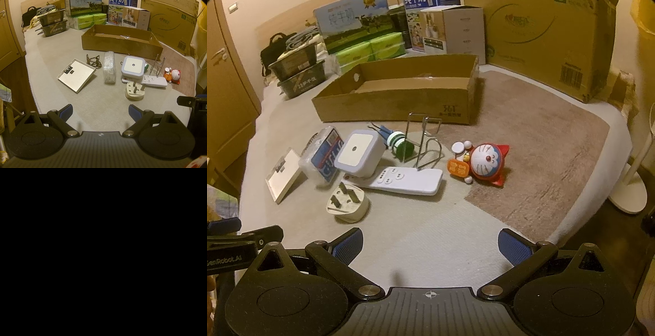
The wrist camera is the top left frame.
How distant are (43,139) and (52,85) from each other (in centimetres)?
24.6

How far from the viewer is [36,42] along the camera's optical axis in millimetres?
509

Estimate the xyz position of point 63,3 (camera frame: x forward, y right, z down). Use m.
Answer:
(0.967, -0.550, -1.142)

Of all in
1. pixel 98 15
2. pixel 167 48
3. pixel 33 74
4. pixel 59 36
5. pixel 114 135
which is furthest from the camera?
pixel 98 15

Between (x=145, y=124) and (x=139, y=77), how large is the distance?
0.194 metres

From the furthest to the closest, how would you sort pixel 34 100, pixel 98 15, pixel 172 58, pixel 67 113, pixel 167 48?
pixel 98 15
pixel 167 48
pixel 172 58
pixel 34 100
pixel 67 113

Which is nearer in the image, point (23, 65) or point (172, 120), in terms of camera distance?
point (172, 120)

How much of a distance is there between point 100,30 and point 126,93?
43.8 cm

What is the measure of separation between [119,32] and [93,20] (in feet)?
0.849

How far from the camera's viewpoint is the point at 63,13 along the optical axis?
0.525 metres

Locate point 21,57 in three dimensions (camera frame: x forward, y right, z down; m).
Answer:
(1.322, -1.519, -0.459)

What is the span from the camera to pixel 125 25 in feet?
1.801

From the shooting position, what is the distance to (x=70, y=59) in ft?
1.141

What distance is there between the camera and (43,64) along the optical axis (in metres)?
0.332

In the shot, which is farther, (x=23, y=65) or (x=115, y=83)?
(x=23, y=65)

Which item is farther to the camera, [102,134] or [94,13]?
[94,13]

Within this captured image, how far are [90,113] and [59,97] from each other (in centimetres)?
9.5

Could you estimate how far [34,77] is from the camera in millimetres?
287

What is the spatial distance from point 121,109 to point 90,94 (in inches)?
3.43

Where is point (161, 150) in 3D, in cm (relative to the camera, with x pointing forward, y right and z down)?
(3.7, 3.5, 4.0)

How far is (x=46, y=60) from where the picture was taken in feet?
1.143

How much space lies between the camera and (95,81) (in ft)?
0.908

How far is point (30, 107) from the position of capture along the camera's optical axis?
743 mm
